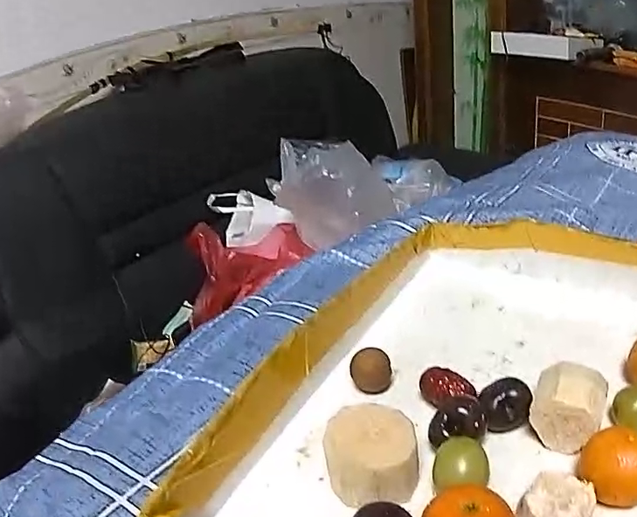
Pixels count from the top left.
Q1. Which is the far one, the spot at pixel x=298, y=16 or the spot at pixel x=204, y=366?
A1. The spot at pixel x=298, y=16

Q2. Estimate the camera's range to the spot at pixel x=6, y=258. Give it in inches.
A2. Approx. 31.0 inches

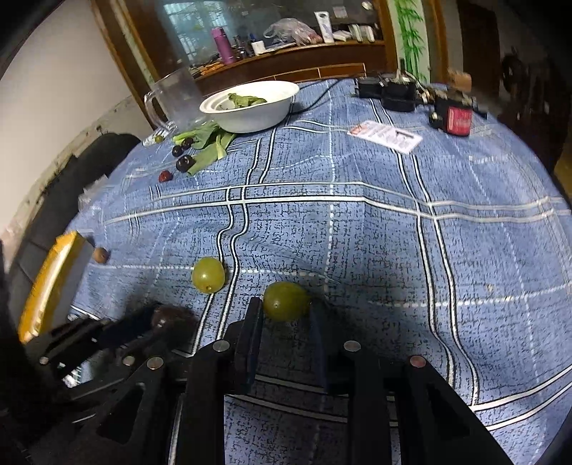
Q3. Which is the far one, the spot at pixel x=189, y=344 or the spot at pixel x=461, y=309?
A3. The spot at pixel x=189, y=344

Q4. Estimate the camera's range to the spot at pixel x=441, y=106. Give it in inches.
A4. Approx. 7.1 inches

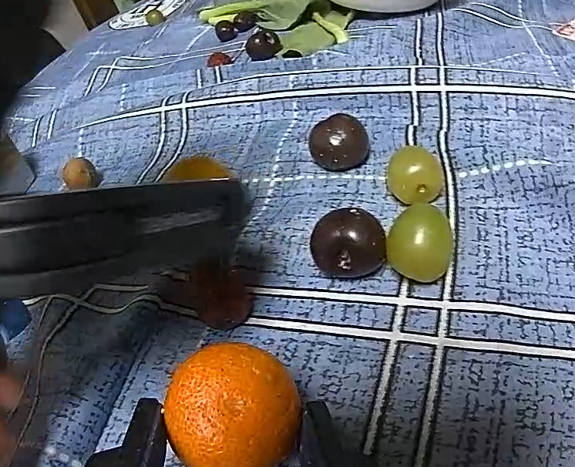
Q5. Which is the far one, the spot at pixel x=523, y=224 or the spot at pixel x=294, y=150?
A5. The spot at pixel x=294, y=150

Q6. Estimate the camera's range to the spot at pixel x=314, y=453. Give it in inches.
A6. Approx. 3.7 inches

